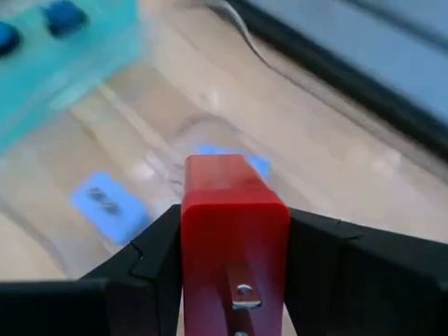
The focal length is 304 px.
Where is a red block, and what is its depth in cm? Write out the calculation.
Position in the image: (235, 233)
Edge pixels: (181, 245), (287, 245)
Apparent size = 287 - 181 = 106 px
Physical size ≈ 2.9 cm
Distance = focal length × physical size / apparent size = 304 × 2.9 / 106 = 8.3 cm
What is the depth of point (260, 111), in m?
0.276
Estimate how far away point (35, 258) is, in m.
0.234
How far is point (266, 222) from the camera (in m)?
0.077
